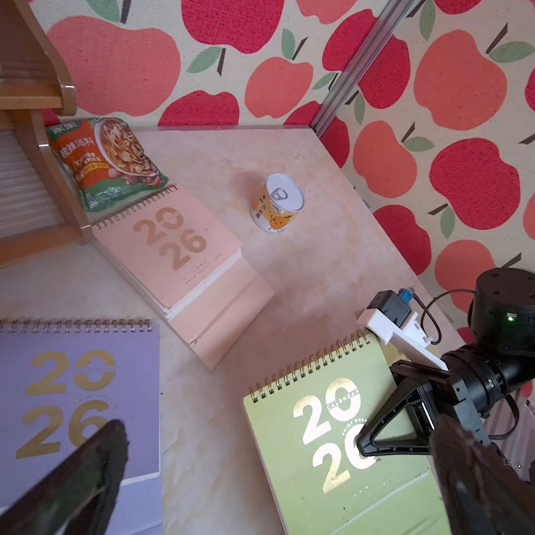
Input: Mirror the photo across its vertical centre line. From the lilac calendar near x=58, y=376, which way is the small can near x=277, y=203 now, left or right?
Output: Left
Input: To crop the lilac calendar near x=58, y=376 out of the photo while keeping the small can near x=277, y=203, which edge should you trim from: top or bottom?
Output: Bottom
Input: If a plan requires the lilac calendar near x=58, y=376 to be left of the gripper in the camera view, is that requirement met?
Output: Yes
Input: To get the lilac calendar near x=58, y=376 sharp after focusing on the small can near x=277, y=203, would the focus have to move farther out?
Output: No
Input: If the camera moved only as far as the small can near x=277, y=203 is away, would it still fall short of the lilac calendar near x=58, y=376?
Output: No
